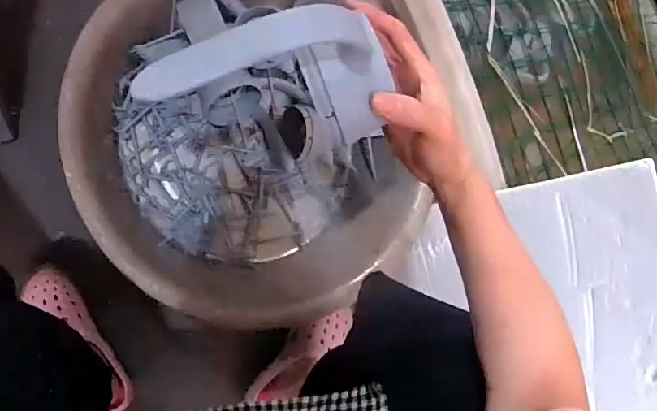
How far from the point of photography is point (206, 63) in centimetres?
25.6

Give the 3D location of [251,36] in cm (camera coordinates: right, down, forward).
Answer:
(-3.9, -9.1, 25.6)

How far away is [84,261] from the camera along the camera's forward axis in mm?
728

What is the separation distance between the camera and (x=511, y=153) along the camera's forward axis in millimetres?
797

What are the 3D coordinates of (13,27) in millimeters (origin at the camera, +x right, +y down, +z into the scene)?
(-502, -296, 659)

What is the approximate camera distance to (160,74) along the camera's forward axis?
10.16 inches

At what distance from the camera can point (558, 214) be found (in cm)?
59.7

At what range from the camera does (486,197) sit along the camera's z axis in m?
0.371

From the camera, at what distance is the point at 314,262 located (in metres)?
0.804

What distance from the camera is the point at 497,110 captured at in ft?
2.598

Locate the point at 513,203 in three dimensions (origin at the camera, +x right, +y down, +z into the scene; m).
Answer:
(0.252, -0.001, 0.643)

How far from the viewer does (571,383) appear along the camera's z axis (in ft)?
1.076
